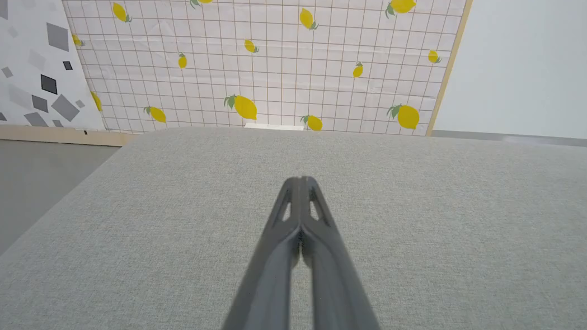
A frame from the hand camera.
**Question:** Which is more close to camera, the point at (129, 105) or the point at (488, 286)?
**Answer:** the point at (488, 286)

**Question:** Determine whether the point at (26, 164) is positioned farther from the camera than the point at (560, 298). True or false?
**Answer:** true

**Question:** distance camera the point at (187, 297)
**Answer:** 220 millimeters

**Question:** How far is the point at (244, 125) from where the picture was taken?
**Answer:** 1023 millimeters

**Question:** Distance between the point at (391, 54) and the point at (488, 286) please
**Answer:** 795 millimeters

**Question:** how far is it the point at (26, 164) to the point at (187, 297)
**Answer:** 1236 millimeters

